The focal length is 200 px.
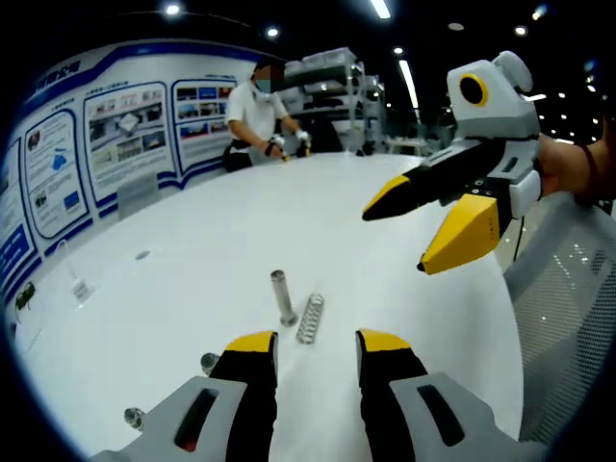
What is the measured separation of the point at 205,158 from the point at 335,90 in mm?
2680

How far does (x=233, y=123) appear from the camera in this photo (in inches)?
44.25

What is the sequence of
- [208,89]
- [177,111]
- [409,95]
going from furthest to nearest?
[409,95] > [208,89] > [177,111]

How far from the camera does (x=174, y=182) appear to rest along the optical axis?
69.63 inches

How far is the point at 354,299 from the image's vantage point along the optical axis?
0.20 meters

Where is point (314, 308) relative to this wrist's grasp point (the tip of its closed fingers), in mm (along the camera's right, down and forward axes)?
(-3, 10, 69)

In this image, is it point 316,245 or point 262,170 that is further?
point 262,170

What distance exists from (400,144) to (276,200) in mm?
4862

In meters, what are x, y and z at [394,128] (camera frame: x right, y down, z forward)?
(1.991, -2.646, 4.248)

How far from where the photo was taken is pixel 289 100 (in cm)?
230.7

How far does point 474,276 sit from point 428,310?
9.9 centimetres

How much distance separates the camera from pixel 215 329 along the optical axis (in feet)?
0.57

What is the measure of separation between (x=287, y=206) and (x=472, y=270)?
40.1 cm

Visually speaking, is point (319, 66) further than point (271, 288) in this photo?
Yes

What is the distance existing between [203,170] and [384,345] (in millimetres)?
2515

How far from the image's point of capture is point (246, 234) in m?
0.36

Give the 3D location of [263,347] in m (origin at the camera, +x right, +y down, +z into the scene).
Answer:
(-0.024, 0.053, 0.085)

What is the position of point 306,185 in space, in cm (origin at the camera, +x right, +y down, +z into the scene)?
(-2.2, -16.4, 64.9)

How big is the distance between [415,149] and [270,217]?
5.08 metres

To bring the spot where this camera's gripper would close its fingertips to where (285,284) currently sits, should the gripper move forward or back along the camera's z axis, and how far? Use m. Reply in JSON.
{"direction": "forward", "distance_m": 0.047}

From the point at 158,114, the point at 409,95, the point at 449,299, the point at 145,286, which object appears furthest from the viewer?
the point at 409,95

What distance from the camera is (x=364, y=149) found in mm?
1358

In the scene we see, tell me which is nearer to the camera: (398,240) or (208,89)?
(398,240)

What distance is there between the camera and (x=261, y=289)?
0.23 meters

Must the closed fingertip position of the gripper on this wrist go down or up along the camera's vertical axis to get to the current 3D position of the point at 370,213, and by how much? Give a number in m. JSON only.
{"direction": "up", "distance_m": 0.076}

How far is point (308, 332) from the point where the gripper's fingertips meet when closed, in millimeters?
58

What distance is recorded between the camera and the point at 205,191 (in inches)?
30.71
